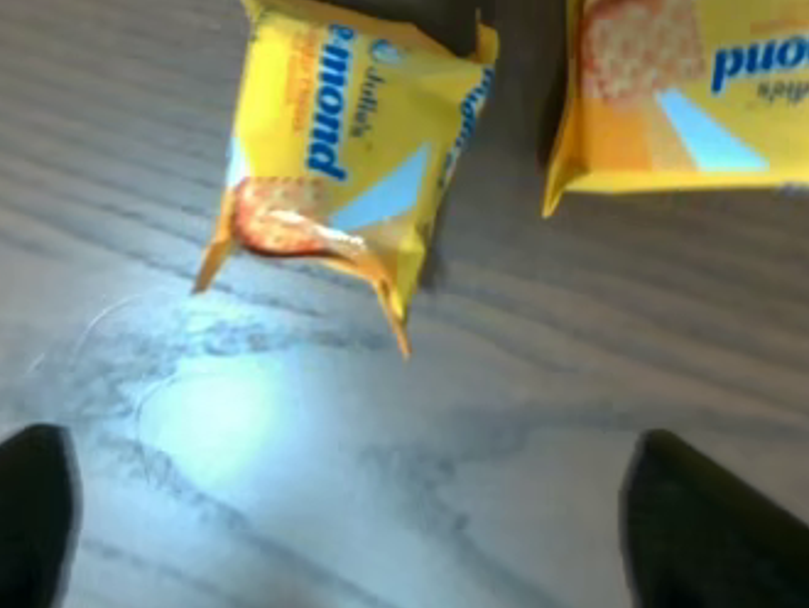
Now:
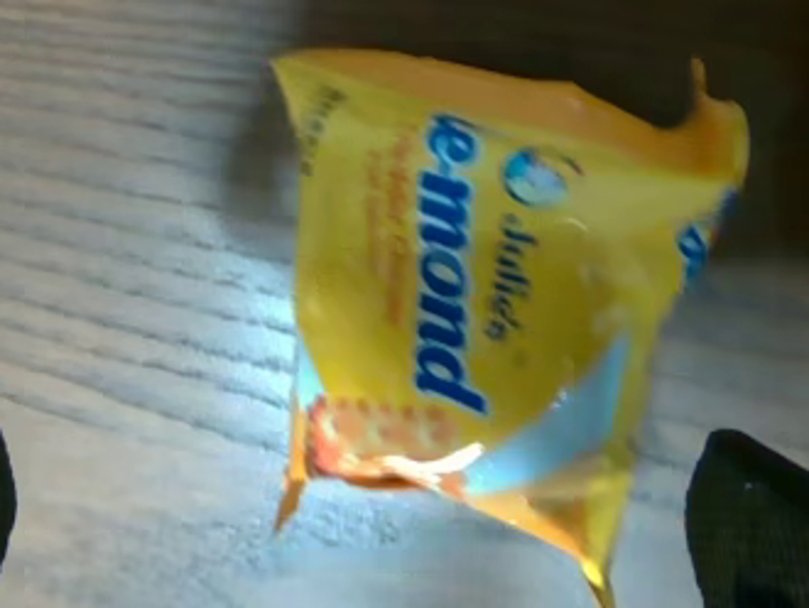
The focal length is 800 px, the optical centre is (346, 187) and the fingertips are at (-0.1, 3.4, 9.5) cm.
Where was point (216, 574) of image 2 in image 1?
[122, 380]
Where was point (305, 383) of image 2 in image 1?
[236, 170]
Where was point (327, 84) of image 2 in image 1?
[268, 1]
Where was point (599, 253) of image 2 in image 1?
[417, 93]
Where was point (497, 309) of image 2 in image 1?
[359, 119]
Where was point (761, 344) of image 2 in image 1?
[508, 211]
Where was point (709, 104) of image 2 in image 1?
[481, 28]
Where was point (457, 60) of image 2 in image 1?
[347, 6]
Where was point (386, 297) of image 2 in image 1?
[294, 115]
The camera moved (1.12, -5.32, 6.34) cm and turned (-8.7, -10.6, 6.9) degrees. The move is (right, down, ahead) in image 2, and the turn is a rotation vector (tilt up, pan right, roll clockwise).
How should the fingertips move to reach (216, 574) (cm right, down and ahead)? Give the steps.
Same point in image 1: (122, 380)
Lens distortion: small
With the camera's turn undone = (122, 380) rotated by (8.7, 10.6, -6.9) degrees = (295, 266)
Parallax in y = 266 - 574 = -308 px
Pixels from centre = 266 - 187 = 79 px
Depth = (focal length * move down - pixels from centre * move ahead) / parallax = (800 * (-5.32) - 79 * 6.34) / (-308) = (-4256 - 500.86) / (-308) = -4756.86 / (-308) = 15.4 cm
Right of the camera = (x - centre x) * depth / focal length = (216 - 346) * 15.4 / 800 = -2.5 cm
Down from the camera = (y - centre y) * depth / focal length = (574 - 187) * 15.4 / 800 = 7.4 cm
From the fingertips = (right, down, depth) - fingertips = (-2.5, 7.4, 15.4) - (-0.1, 3.4, 9.5) = (-2.4, 4.0, 5.9) cm
If I closed now, would that point be between the fingertips? no
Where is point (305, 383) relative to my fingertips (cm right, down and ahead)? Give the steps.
Same point in image 1: (236, 170)
Lens distortion: small
With the camera's turn undone = (236, 170) rotated by (8.7, 10.6, -6.9) degrees = (376, 52)
Parallax in y = 52 - 383 = -331 px
Pixels from centre = 52 - 187 = -135 px
Depth = (focal length * move down - pixels from centre * move ahead) / parallax = (800 * (-5.32) - (-135) * 6.34) / (-331) = (-4256 - (-855.9)) / (-331) = -3400.1 / (-331) = 10.3 cm
Right of the camera = (x - centre x) * depth / focal length = (305 - 346) * 10.3 / 800 = -0.5 cm
Down from the camera = (y - centre y) * depth / focal length = (383 - 187) * 10.3 / 800 = 2.5 cm
From the fingertips = (right, down, depth) - fingertips = (-0.5, 2.5, 10.3) - (-0.1, 3.4, 9.5) = (-0.4, -0.9, 0.8) cm
If I closed now, would that point be between the fingertips? maybe
